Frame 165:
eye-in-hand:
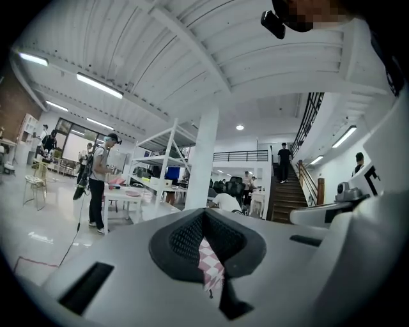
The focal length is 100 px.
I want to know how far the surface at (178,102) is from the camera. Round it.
2.1 m

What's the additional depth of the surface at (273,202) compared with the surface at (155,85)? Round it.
0.6 m

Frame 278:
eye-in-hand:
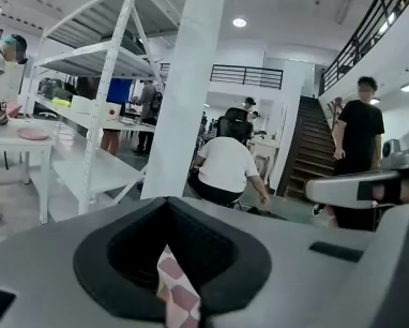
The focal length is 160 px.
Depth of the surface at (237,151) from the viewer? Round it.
1.5 m

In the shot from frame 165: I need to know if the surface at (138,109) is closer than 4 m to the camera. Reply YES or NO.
YES

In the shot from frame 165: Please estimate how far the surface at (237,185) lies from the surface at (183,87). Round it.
2.5 m

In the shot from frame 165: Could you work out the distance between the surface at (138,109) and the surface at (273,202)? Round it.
4.6 m

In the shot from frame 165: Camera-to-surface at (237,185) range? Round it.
2.2 m

